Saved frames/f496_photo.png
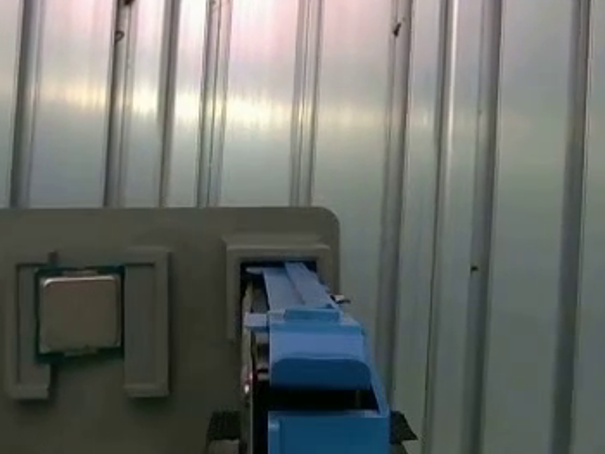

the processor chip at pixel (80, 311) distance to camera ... 0.275 m
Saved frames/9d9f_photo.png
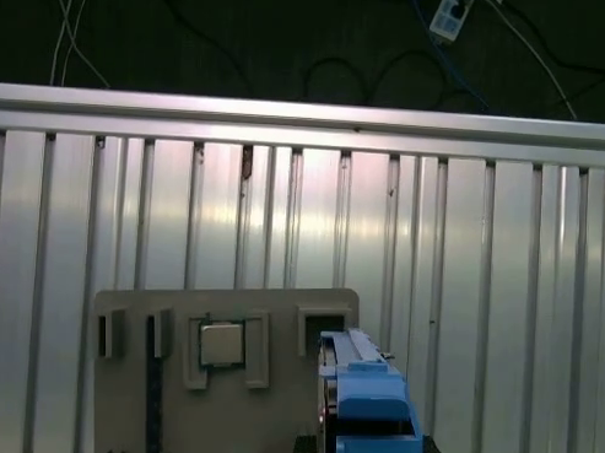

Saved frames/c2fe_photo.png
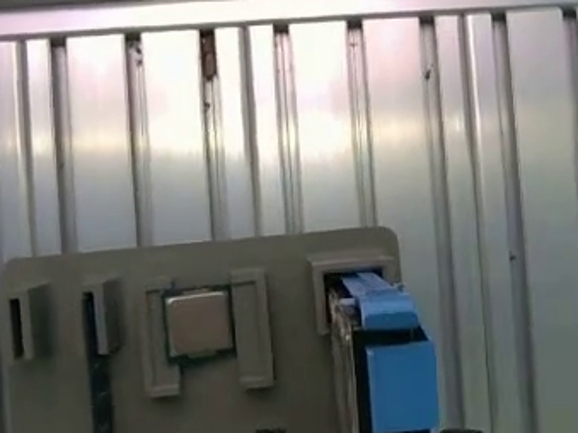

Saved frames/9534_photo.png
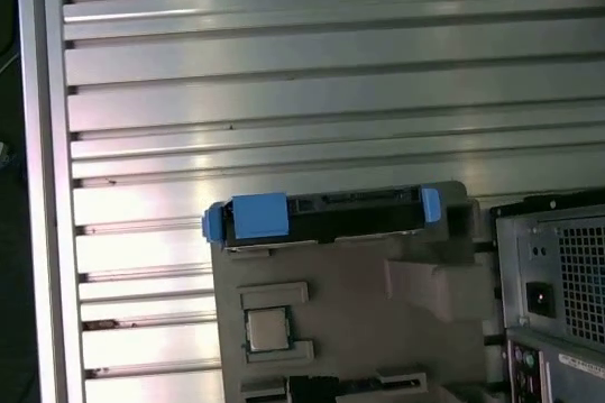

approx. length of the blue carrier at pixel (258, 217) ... 0.115 m
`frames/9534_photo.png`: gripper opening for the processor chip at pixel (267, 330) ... 0.034 m
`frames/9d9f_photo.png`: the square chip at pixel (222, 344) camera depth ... 0.374 m
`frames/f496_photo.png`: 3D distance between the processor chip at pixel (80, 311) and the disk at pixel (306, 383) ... 0.177 m
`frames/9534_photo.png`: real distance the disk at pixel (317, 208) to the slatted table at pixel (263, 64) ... 0.210 m
